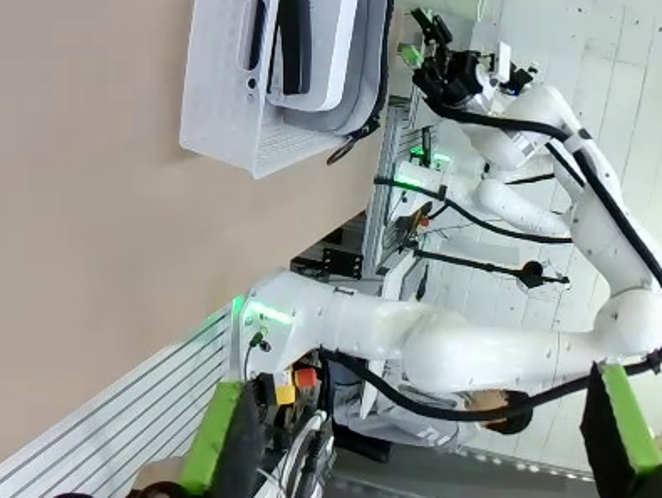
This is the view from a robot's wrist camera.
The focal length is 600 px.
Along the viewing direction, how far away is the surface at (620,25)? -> Maybe 298.2 cm.
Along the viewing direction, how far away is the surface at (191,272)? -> Maybe 55.5 cm.
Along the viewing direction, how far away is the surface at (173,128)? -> Maybe 46.4 cm.
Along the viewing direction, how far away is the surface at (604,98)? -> Maybe 313.7 cm.
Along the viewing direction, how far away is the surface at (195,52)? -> Maybe 45.0 cm.
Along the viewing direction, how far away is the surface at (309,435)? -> Maybe 129.6 cm.
